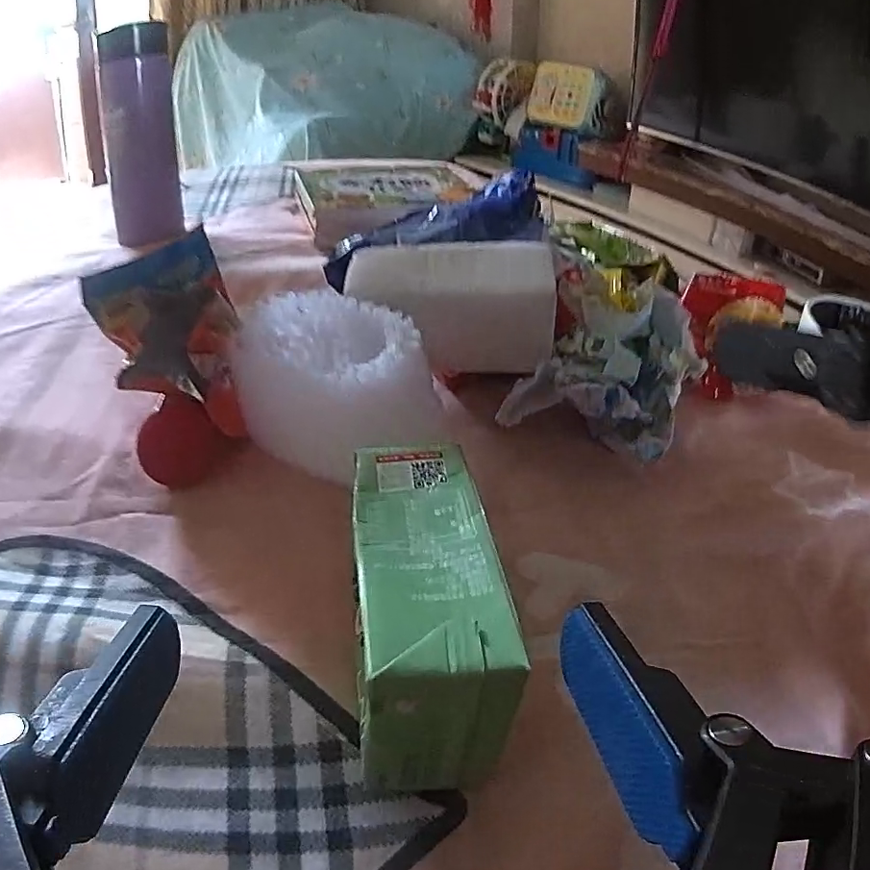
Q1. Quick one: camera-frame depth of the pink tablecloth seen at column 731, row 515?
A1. Close to 21.0 cm.

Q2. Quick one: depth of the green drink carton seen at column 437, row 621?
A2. Close to 11.4 cm.

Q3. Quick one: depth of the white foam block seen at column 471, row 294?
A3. Close to 20.8 cm.

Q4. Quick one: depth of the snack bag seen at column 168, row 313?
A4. Close to 20.4 cm.

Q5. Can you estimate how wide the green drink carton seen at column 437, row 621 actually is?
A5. roughly 3.3 cm

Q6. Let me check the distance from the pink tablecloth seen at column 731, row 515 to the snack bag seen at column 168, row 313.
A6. About 23.4 cm apart.

